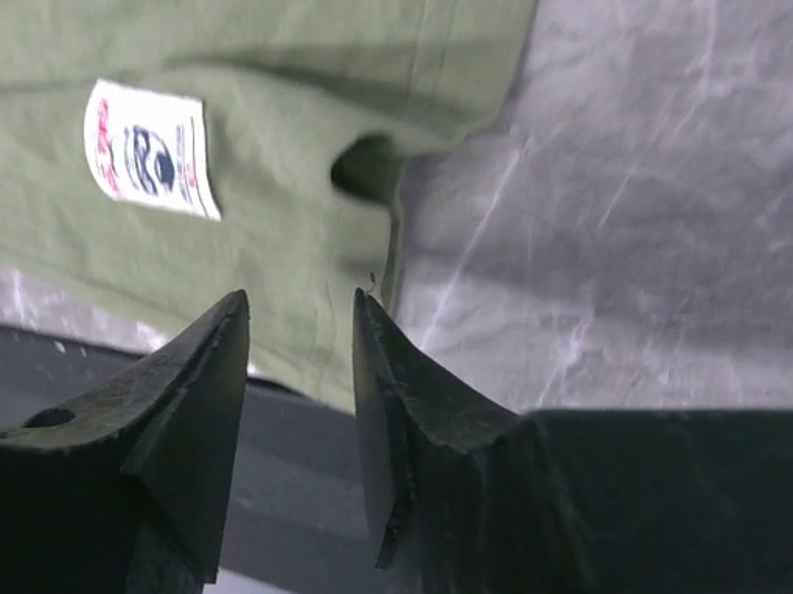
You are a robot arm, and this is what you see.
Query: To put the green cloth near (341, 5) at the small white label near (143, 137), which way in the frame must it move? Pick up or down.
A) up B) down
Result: B
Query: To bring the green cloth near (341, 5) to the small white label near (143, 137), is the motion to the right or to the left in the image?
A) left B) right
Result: A
